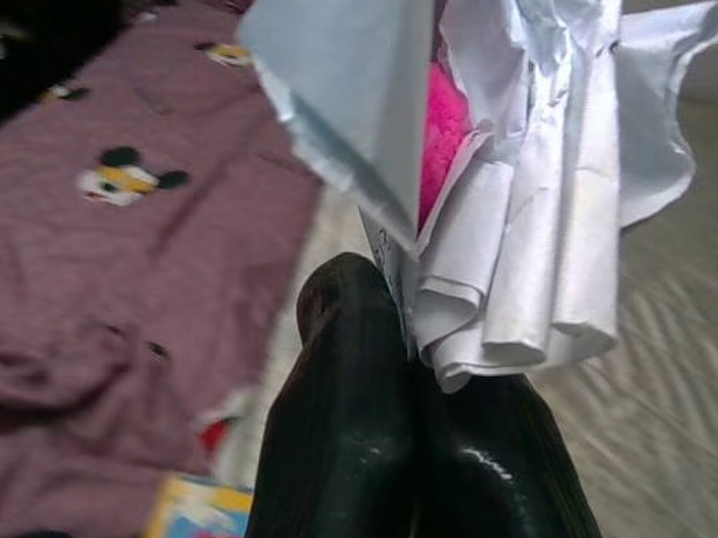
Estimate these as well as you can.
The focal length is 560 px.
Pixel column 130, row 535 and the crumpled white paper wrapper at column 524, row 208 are 0.411 m apart.
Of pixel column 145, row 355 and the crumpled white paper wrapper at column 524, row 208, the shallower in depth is the crumpled white paper wrapper at column 524, row 208.
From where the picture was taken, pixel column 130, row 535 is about 0.384 m away.
